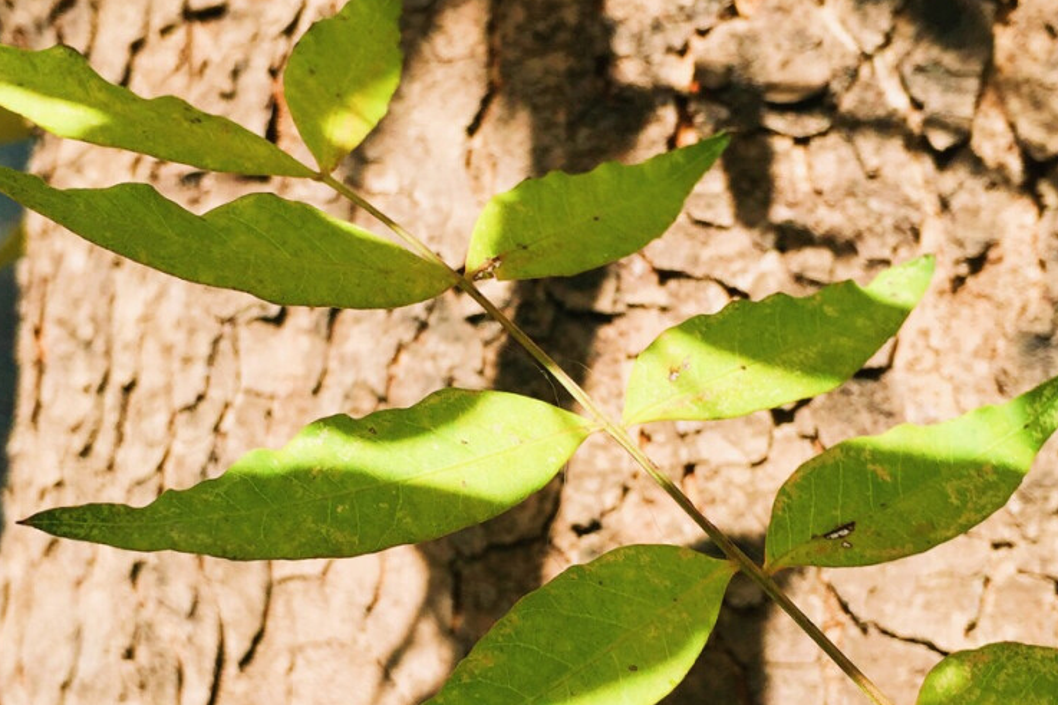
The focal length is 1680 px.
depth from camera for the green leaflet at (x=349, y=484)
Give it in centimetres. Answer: 19.6 centimetres
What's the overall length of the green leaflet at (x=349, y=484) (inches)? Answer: 2.6 inches
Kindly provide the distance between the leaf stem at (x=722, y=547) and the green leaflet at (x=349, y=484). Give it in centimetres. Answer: 5.1 centimetres
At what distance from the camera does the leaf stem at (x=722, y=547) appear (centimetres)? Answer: 21.5 centimetres
